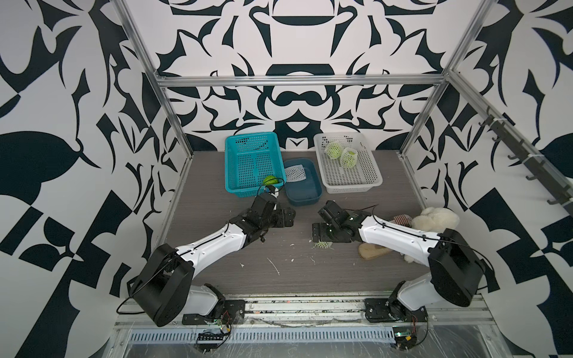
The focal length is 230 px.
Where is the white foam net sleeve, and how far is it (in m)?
(333, 149), 1.137 m
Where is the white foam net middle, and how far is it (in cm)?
(348, 158), 110.2 cm
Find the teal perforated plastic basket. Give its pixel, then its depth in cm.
(250, 158), 119.5 cm
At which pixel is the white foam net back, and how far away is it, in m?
(296, 172), 1.084 m
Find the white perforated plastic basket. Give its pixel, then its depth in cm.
(347, 163), 111.6 cm
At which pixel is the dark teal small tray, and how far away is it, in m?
(303, 183), 1.106 m
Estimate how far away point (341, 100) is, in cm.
104.3
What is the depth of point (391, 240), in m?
0.531
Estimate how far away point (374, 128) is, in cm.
117.8
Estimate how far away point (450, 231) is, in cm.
47.7
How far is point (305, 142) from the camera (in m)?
1.230
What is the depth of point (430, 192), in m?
1.065
